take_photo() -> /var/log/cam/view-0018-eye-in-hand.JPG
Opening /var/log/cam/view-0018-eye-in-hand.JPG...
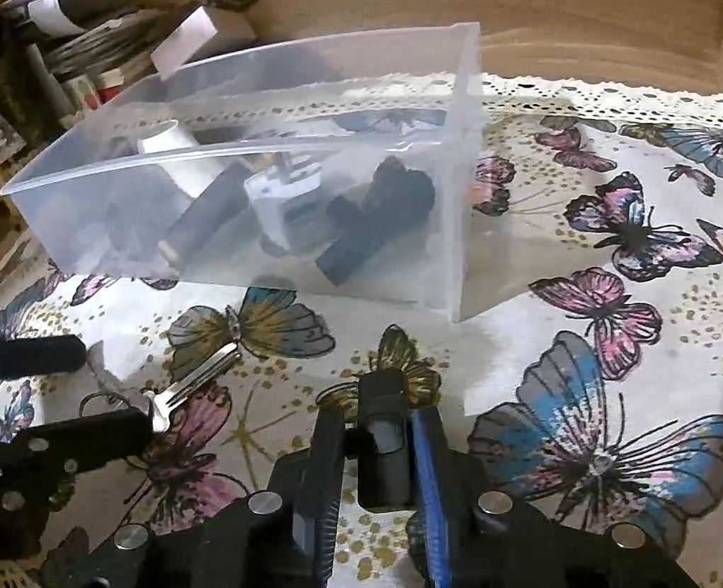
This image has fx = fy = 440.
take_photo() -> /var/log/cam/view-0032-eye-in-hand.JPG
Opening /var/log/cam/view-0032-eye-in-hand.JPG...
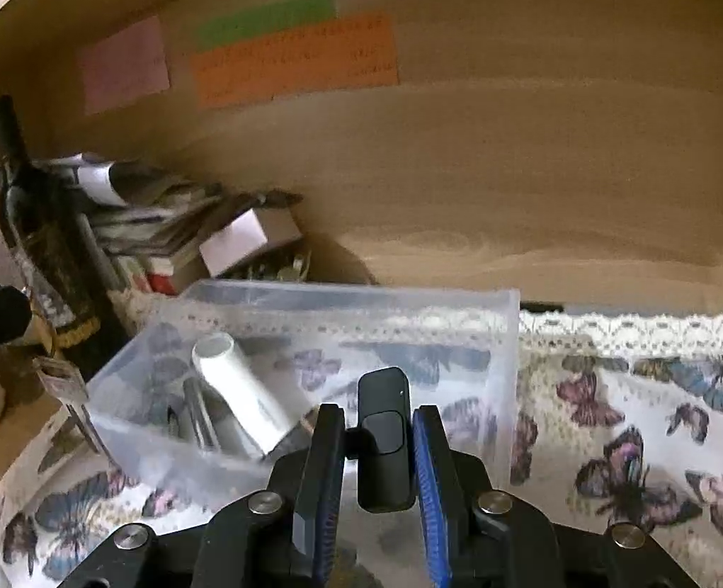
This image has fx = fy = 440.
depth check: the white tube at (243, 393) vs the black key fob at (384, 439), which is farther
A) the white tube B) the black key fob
A) the white tube

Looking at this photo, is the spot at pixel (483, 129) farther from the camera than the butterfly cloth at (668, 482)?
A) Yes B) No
A) Yes

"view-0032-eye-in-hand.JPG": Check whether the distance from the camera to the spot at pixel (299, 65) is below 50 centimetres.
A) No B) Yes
B) Yes

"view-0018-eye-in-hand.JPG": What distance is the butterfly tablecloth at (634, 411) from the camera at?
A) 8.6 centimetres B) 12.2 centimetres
B) 12.2 centimetres

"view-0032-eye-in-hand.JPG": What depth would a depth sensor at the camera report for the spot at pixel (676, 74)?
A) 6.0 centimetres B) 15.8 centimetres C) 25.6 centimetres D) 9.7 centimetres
C) 25.6 centimetres

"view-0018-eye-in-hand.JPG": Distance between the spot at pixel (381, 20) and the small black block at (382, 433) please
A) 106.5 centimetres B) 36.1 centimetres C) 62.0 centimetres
B) 36.1 centimetres

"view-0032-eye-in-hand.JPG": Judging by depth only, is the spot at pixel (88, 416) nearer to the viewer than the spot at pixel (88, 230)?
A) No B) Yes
B) Yes

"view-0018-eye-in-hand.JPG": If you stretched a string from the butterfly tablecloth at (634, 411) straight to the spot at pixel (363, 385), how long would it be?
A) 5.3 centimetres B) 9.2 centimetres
B) 9.2 centimetres

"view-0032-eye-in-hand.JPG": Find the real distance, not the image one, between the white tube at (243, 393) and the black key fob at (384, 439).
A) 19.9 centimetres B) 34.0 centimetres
A) 19.9 centimetres

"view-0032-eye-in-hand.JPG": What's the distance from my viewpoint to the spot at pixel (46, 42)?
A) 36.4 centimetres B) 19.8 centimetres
A) 36.4 centimetres

